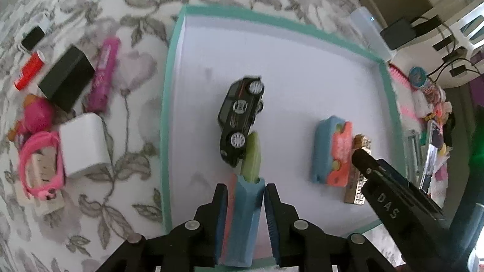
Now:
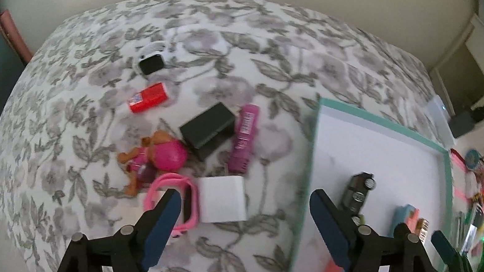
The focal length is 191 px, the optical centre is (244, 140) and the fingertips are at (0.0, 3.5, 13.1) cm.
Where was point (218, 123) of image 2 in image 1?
[68, 65]
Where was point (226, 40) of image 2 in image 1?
out of view
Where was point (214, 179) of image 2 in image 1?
[70, 125]
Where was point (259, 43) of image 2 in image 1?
out of view
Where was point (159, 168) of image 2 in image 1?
[31, 131]
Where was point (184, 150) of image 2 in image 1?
[48, 106]
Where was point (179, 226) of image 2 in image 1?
[45, 185]
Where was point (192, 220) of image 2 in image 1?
[58, 177]
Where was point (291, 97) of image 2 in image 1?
[158, 18]
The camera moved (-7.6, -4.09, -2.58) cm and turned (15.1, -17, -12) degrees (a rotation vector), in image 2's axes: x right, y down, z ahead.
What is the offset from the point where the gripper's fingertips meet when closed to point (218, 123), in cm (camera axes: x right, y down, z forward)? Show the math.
Match in image 1: (68, 65)
Lens distortion: too large to triangulate
Depth by eye ~ 17.9 cm
Right of the camera = (x - centre x) * depth / focal length = (218 - 244) * 17.9 / 191 = -2.4 cm
Down from the camera = (y - centre y) * depth / focal length = (123 - 140) * 17.9 / 191 = -1.6 cm
From the fingertips = (right, down, depth) - fingertips = (-2.4, -1.6, 17.9) - (0.0, 3.5, 13.1) = (-2.4, -5.1, 4.8) cm
Between the fingers? no
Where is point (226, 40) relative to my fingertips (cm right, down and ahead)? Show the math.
Match in image 1: out of view, so can't triangulate
Depth by eye ~ 26.4 cm
Right of the camera ~ -2.7 cm
Down from the camera ~ -15.5 cm
From the fingertips = (right, down, depth) - fingertips = (-2.7, -15.5, 26.4) - (0.0, 3.5, 13.1) = (-2.7, -19.0, 13.3) cm
Between the fingers? no
